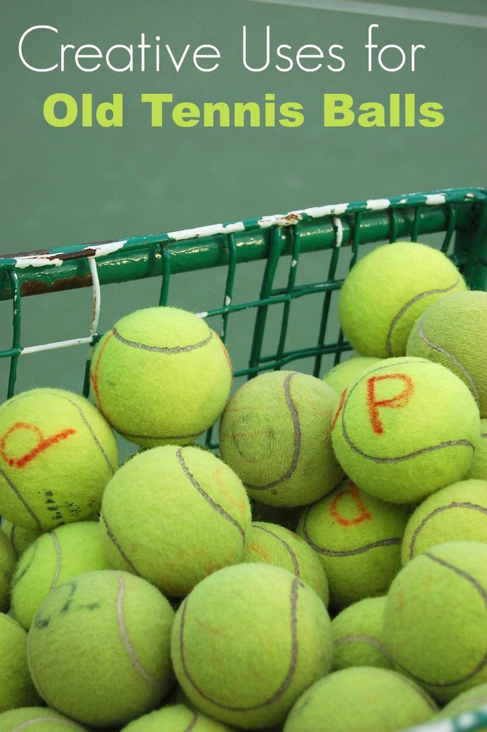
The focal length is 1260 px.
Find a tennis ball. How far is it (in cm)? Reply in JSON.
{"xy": [249, 643], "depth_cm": 49.4}
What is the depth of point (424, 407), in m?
0.587
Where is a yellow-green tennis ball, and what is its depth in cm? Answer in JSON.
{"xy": [174, 517], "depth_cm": 55.4}
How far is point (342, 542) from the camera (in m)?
0.621
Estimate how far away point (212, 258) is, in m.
0.748
